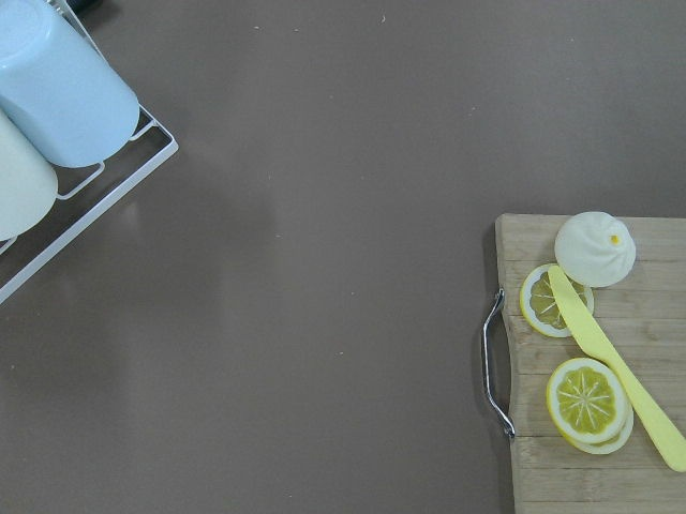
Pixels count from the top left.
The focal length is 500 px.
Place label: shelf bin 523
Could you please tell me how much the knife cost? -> Sorry, the photo can't show that.
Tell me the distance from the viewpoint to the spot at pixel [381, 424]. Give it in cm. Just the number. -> 38
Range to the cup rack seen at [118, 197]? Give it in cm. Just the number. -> 41
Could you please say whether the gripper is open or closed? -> Sorry, no gripper is visible.
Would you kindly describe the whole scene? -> The photo looks down on a mostly empty grey-brown surface. At the upper left, a pale blue cup and a whitish one rest on a white wire rack. At the right, a wooden board with a metal handle holds lemon slices, a yellow knife and a white bun-shaped item.
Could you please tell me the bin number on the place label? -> It is 523.
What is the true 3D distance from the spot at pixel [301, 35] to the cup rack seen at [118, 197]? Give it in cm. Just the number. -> 22
